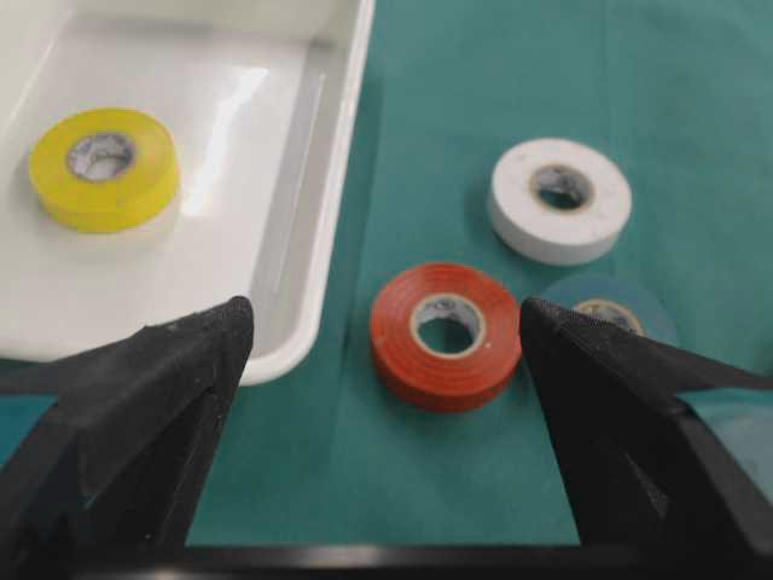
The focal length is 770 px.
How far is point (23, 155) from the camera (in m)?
0.431
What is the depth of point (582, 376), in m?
0.127
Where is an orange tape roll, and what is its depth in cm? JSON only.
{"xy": [439, 381], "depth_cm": 34.7}
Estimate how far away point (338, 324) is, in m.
0.384
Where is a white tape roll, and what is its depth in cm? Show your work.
Location: (559, 204)
Opposite edges: (494, 170), (619, 232)
Size in the image = sqrt((619 - 494)^2 + (232 - 170)^2) = 140 px
Actual size: about 7.4 cm
Depth = focal length * actual size / size in the image = 770 * 7.4 / 140 = 40.7 cm
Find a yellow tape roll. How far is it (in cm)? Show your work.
Location: (103, 168)
Opposite edges: (36, 189), (174, 151)
Size in the image = sqrt((174 - 36)^2 + (189 - 151)^2) = 143 px
Actual size: about 7.3 cm
Depth = focal length * actual size / size in the image = 770 * 7.3 / 143 = 39.3 cm
